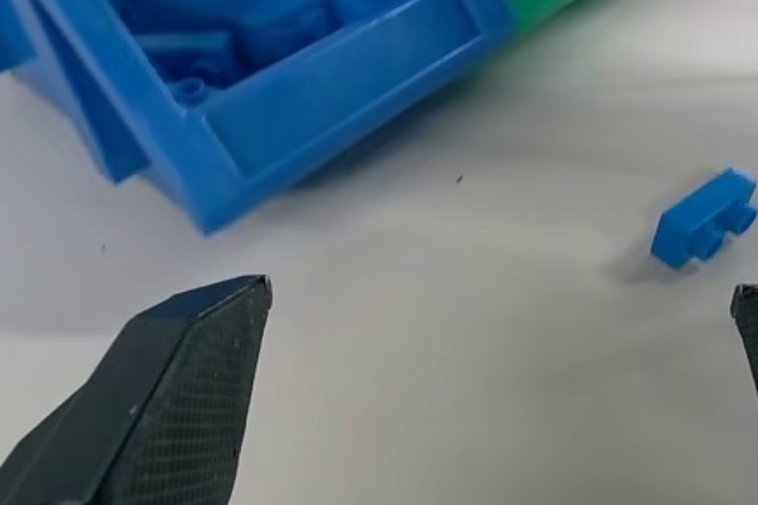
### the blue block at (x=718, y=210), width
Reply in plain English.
The blue block at (x=718, y=210) measures 16 mm across.

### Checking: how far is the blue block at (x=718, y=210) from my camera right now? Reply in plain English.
The blue block at (x=718, y=210) appears at a camera distance of 188 mm.

